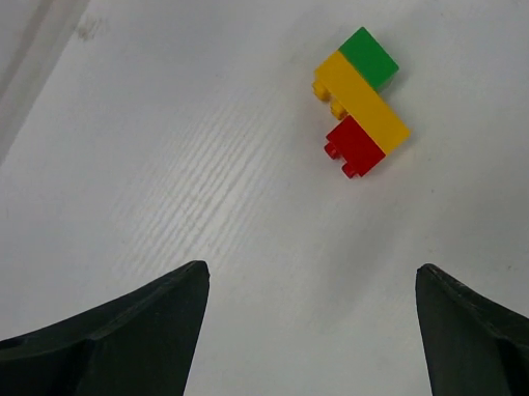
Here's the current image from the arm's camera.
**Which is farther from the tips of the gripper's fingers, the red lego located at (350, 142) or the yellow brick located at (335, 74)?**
yellow brick

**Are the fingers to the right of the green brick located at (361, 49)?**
no

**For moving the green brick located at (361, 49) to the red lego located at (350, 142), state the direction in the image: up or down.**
down

